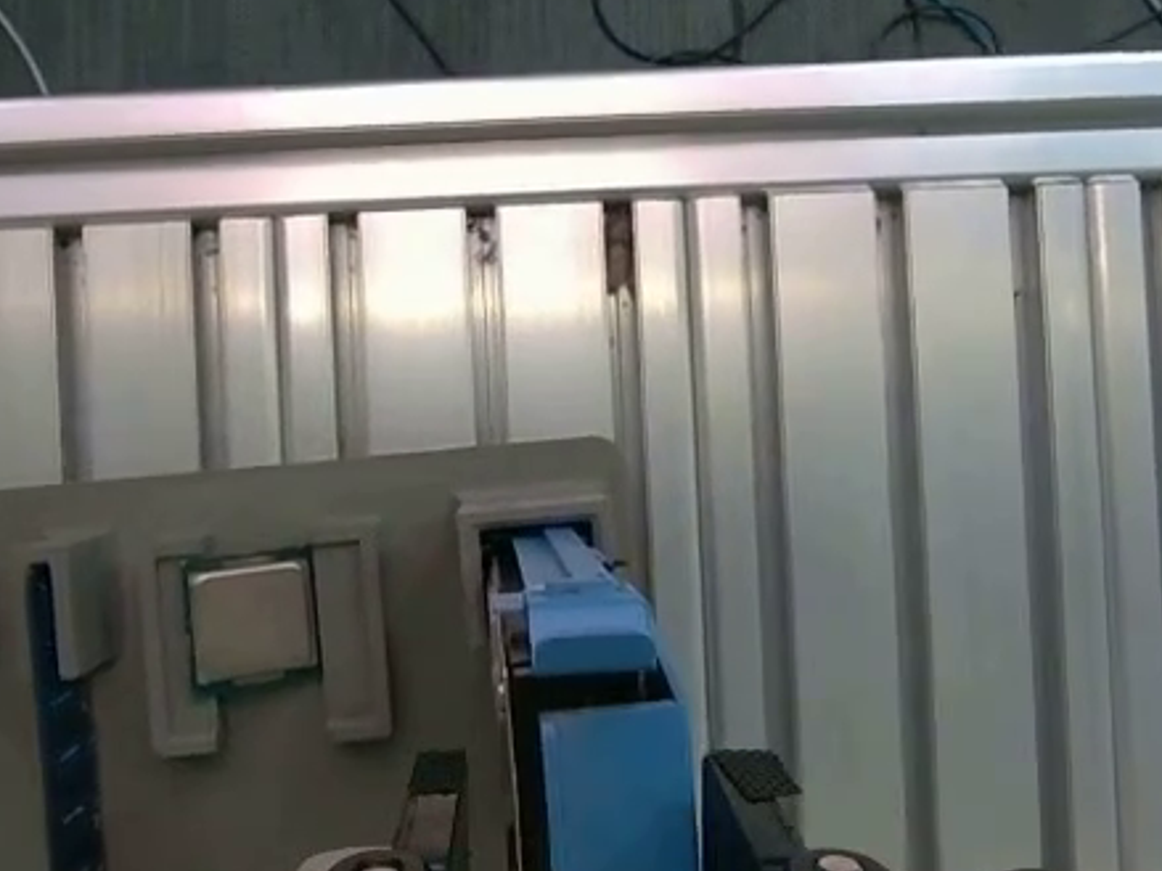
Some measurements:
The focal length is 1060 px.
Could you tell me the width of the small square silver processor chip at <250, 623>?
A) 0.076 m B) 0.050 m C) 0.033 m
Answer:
C)
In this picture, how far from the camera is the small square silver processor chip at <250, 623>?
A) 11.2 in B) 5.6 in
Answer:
A)
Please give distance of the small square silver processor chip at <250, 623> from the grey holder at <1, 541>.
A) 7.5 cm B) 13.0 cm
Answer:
A)
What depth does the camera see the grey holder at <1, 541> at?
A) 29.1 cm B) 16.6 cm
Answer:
A)
